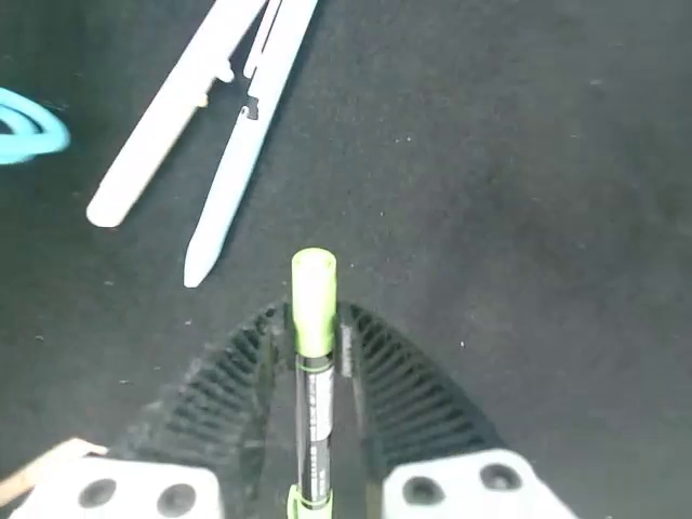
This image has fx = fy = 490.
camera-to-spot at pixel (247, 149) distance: 0.189 m.
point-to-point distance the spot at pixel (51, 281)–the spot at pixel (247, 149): 0.103 m.
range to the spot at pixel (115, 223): 0.195 m.
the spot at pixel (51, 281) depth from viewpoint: 0.209 m.
